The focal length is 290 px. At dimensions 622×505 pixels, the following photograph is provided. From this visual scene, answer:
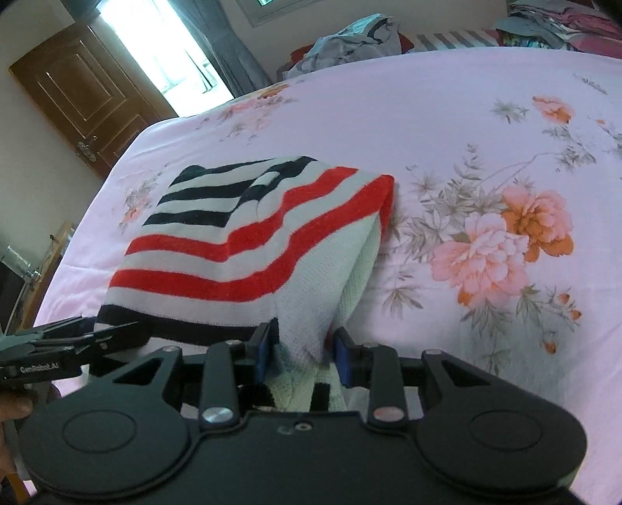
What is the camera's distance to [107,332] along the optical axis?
16.6 cm

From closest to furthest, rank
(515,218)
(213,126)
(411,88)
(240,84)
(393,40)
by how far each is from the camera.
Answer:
(515,218) → (411,88) → (213,126) → (393,40) → (240,84)

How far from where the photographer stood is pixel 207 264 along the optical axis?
203 millimetres

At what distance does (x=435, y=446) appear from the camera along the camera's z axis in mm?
44

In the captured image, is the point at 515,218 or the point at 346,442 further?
the point at 515,218

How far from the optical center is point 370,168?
23.8 centimetres

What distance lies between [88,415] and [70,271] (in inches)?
21.19

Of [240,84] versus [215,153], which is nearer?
[215,153]

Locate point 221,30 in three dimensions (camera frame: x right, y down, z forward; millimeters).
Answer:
(-525, -1451, 1282)

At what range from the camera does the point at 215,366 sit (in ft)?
0.258

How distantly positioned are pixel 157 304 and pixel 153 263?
3.8 cm

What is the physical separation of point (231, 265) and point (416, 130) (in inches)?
8.35

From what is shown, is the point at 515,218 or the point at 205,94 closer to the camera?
the point at 515,218

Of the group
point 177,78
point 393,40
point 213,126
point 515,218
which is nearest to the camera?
point 515,218

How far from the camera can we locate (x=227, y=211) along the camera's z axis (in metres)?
0.233

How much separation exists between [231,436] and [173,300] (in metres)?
0.165

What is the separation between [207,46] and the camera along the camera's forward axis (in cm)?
137.0

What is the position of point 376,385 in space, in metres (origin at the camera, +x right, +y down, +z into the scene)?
(0.019, 0.032, 0.071)

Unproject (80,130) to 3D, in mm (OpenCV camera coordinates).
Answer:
(-1589, -948, 1391)

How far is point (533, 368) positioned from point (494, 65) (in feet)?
1.303

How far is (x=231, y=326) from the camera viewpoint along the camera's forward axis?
16.0 cm

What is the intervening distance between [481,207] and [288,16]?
1807mm

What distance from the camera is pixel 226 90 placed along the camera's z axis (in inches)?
108.75
